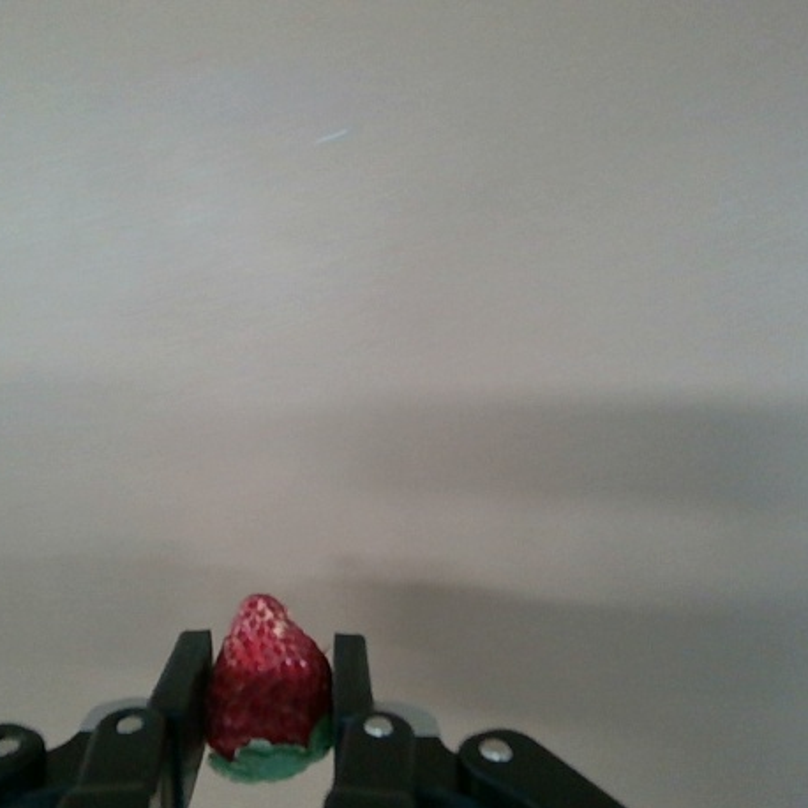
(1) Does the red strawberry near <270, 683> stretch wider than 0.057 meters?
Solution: Nope.
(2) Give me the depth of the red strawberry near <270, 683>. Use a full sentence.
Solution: Relative to the camera, the red strawberry near <270, 683> sits at a depth of 134 millimeters.
